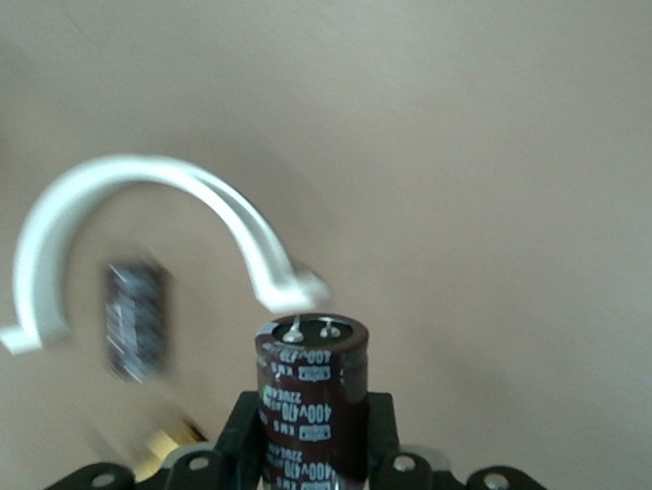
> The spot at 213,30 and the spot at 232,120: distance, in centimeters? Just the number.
4.8
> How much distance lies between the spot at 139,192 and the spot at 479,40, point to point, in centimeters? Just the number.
20.3
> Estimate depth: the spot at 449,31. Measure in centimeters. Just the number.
25.0
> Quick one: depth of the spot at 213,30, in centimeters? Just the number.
28.0
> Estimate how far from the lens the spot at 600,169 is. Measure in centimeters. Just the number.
24.3
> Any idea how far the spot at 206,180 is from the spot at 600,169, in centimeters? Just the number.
19.9
